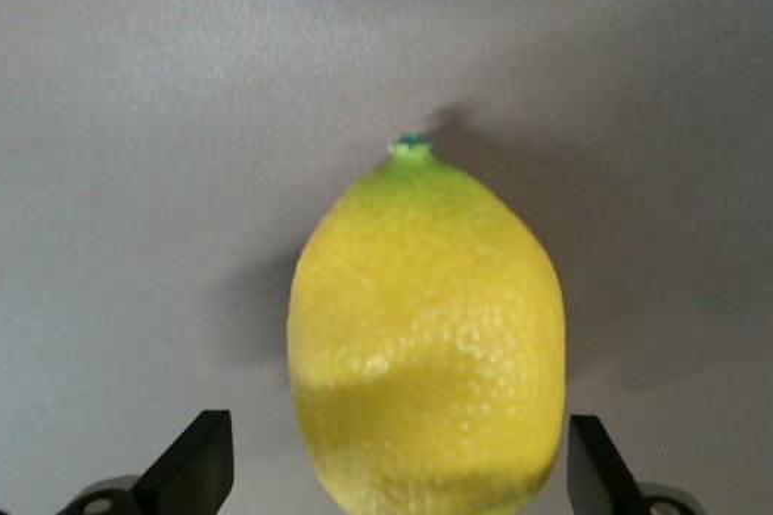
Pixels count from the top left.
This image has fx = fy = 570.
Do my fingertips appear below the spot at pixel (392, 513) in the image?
no
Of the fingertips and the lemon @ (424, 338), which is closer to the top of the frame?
the lemon @ (424, 338)
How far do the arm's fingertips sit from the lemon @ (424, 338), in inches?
3.0in
